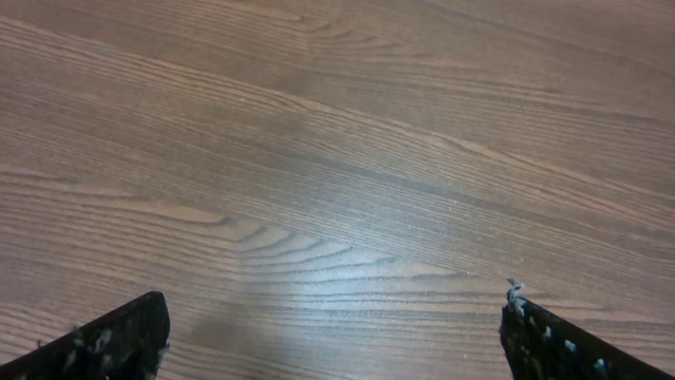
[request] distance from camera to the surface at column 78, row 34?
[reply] about 39.4 centimeters
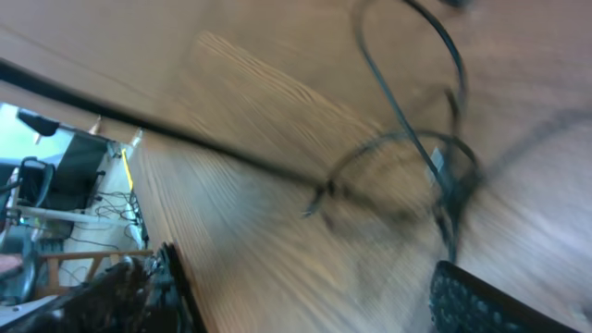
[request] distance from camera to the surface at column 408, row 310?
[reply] about 26.6 centimeters
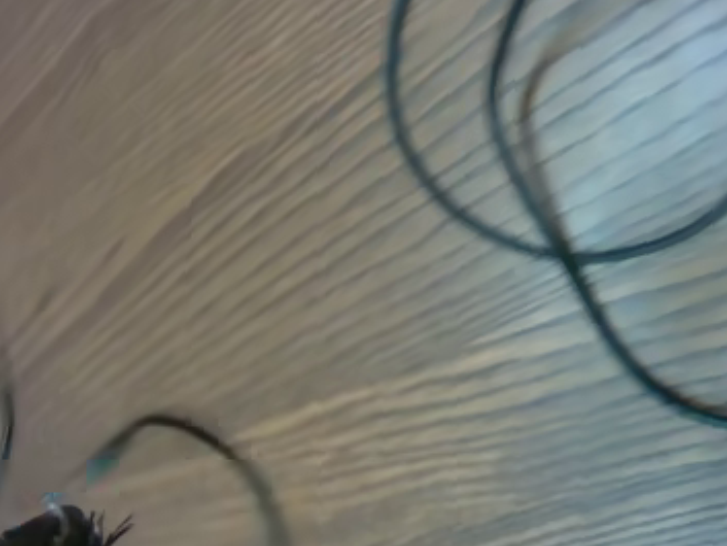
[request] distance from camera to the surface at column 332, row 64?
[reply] about 28.7 centimeters
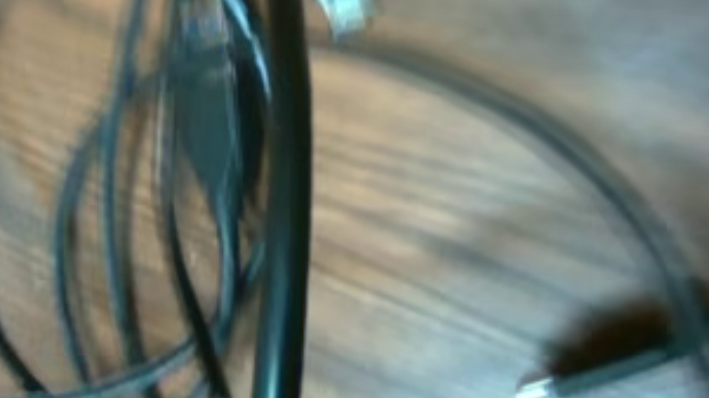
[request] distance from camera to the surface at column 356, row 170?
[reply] about 15.5 centimeters
